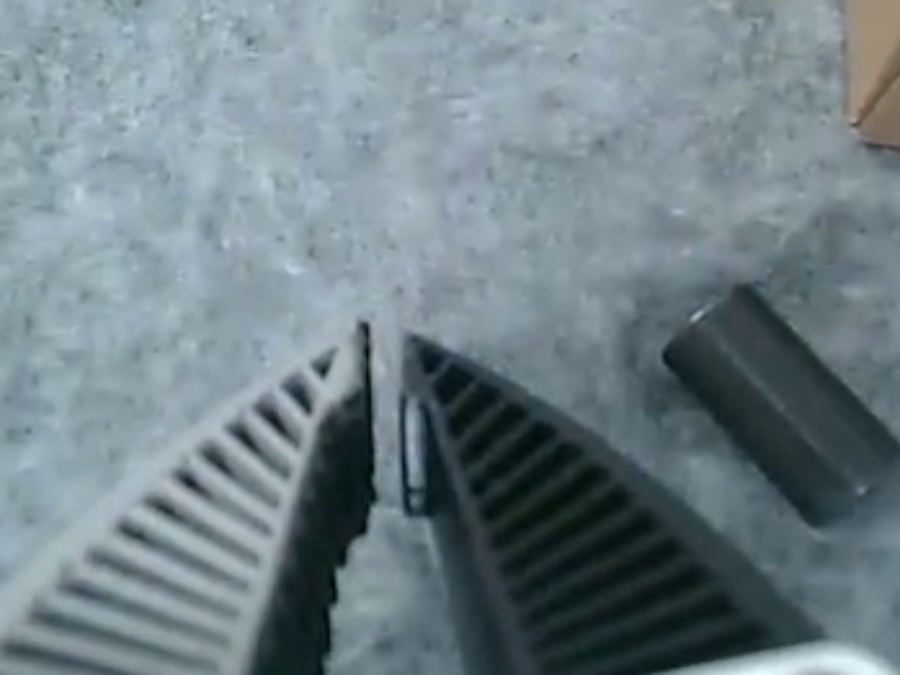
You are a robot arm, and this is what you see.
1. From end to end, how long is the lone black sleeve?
Roughly 3.4 centimetres at its longest.
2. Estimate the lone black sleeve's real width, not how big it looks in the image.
Looks like 1.7 centimetres.
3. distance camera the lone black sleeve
I'd estimate 16.1 centimetres.
